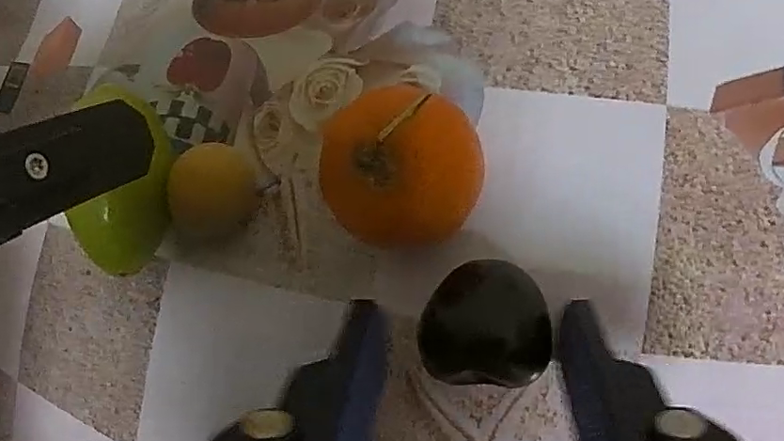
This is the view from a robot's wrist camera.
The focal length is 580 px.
Do you know how wide the dark plum is? Roughly is fine. 27 mm
Who is nearer to the camera, the mango or the dark plum? the dark plum
From this vantage point, how far off is the orange? Roughly is fine. 115 mm
